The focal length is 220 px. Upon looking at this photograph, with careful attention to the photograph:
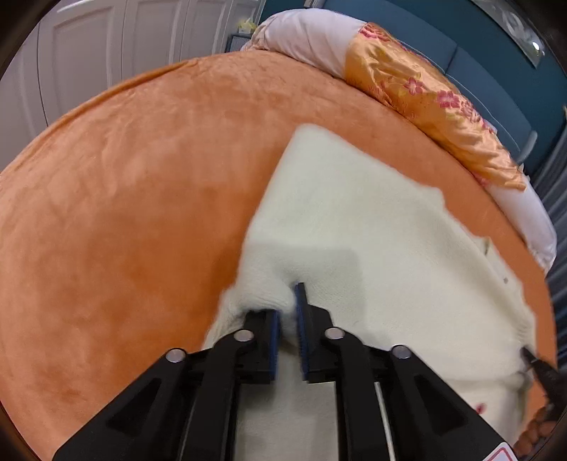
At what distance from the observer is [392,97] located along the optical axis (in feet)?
1.64

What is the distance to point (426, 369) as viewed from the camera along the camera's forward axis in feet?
0.18

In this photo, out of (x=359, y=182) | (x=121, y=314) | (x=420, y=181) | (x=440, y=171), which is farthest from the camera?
(x=440, y=171)

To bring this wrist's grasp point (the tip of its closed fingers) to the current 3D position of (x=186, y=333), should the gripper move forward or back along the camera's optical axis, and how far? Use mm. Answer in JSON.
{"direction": "back", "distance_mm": 34}

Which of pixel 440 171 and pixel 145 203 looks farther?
pixel 440 171

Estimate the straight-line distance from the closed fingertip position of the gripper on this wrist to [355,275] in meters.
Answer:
0.05

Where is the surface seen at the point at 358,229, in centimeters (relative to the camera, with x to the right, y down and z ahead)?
(5.5, -0.7, 15.6)

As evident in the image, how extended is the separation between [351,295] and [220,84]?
1.096 feet

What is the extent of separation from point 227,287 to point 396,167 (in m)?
0.27

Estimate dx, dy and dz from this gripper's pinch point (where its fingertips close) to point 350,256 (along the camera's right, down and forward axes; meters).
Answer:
(0.045, -0.022, 0.013)

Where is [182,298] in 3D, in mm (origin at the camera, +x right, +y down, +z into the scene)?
(-55, 32, 106)

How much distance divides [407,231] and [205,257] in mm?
159

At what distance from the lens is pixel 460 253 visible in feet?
0.53

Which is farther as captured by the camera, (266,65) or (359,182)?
(266,65)

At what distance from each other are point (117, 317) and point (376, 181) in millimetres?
214

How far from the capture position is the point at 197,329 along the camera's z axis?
0.10 meters

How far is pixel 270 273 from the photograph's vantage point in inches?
4.41

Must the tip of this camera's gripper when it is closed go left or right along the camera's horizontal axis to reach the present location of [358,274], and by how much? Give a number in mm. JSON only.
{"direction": "right", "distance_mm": 50}

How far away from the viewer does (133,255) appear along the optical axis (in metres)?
0.11

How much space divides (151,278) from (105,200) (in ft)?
0.24

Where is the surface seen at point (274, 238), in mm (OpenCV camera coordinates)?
(-6, 0, 129)

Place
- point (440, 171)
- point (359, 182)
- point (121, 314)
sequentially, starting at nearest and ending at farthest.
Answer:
point (121, 314) → point (359, 182) → point (440, 171)

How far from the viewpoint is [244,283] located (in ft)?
0.34

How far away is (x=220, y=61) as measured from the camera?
1.158 feet

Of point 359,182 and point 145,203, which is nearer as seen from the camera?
point 145,203

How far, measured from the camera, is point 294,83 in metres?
0.36

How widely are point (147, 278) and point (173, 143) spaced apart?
0.13 m
